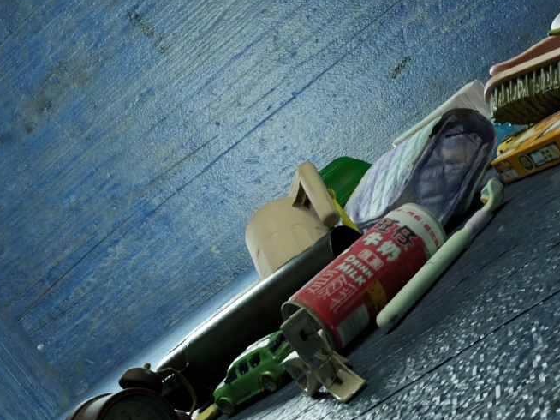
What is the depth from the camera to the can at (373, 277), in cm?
58.7
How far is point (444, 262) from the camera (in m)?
0.570
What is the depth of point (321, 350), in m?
0.468
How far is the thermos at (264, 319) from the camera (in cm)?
68.8
